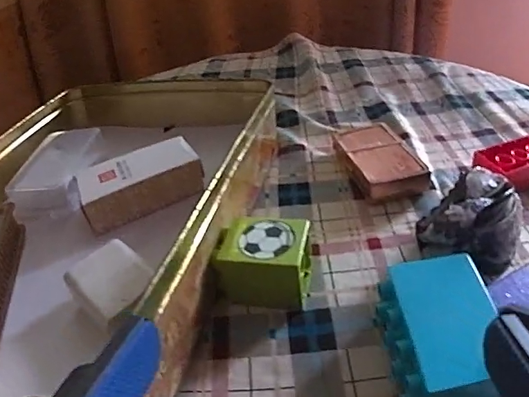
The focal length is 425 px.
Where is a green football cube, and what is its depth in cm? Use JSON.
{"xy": [264, 260], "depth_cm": 18.4}
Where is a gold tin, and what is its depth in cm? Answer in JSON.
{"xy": [222, 173], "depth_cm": 19.8}
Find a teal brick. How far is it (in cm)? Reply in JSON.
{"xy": [437, 332], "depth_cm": 14.9}
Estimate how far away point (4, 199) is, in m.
0.255
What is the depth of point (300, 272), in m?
0.186
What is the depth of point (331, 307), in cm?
20.0
